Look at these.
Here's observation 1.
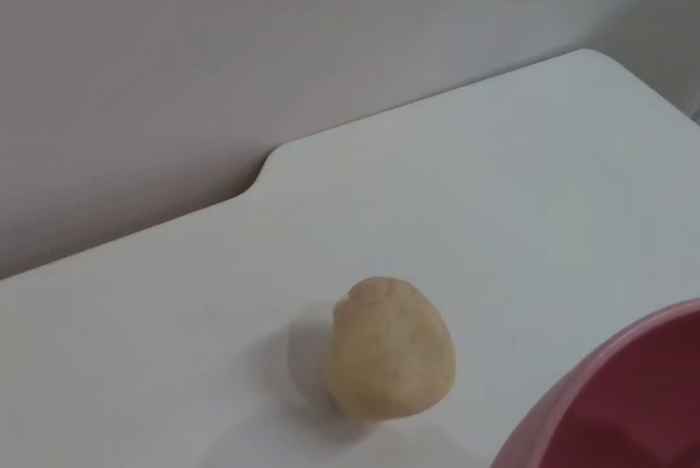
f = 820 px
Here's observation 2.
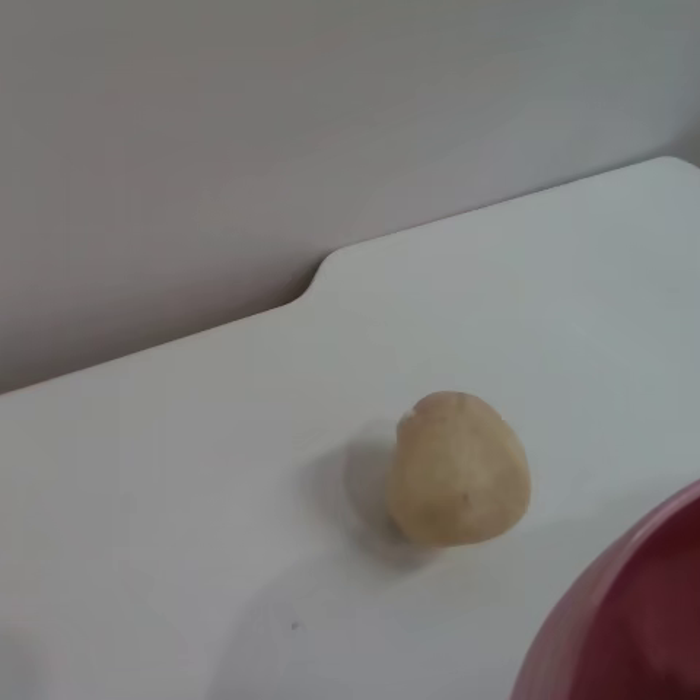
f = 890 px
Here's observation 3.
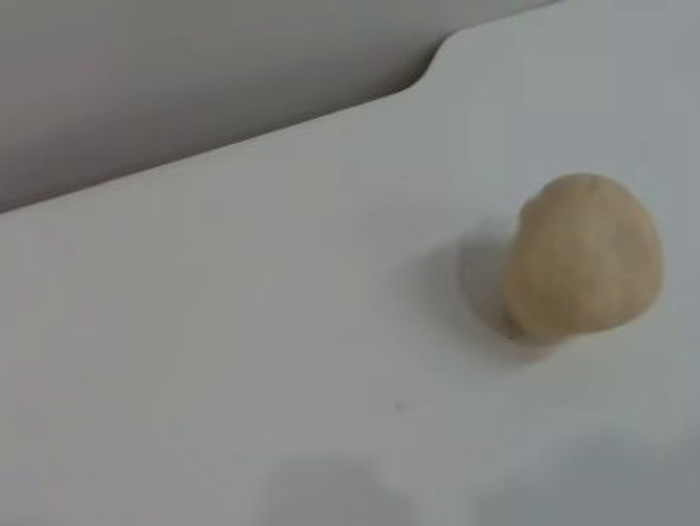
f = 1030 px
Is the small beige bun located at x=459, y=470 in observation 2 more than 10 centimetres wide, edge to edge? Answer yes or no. No.
